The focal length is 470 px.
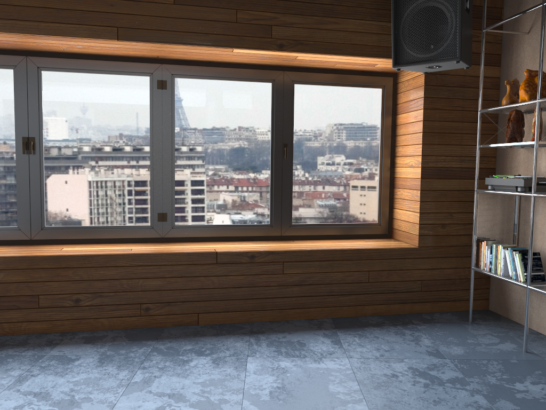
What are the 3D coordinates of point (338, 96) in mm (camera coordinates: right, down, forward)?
(552, -901, 3964)

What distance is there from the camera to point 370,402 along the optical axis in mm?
2303

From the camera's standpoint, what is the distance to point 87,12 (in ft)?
10.1

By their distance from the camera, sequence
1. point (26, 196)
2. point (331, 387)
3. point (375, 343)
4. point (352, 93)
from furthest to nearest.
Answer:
point (352, 93) → point (26, 196) → point (375, 343) → point (331, 387)

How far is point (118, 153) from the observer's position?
364 centimetres

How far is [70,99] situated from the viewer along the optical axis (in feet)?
11.6

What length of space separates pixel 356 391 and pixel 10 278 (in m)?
2.31

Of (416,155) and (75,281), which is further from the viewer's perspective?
(416,155)

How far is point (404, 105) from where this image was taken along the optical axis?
392 cm

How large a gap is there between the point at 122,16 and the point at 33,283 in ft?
6.11

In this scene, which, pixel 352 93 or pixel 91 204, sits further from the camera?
pixel 352 93

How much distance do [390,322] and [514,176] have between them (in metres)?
1.38

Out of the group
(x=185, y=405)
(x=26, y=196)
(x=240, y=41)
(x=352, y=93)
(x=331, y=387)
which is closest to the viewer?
(x=185, y=405)

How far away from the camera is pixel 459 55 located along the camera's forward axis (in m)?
2.92

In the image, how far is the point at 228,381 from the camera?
2.50 metres

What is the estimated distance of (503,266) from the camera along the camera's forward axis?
3220 mm

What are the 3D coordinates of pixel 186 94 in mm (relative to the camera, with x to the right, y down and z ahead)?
(-680, -860, 3708)

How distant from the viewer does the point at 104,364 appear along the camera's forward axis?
2.70 metres

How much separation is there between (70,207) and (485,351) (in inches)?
121

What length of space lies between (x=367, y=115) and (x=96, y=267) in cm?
247

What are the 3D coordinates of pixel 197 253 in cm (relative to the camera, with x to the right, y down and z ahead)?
(-53, 35, 335)

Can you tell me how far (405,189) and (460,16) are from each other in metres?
1.44

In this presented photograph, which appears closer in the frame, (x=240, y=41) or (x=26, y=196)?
(x=240, y=41)
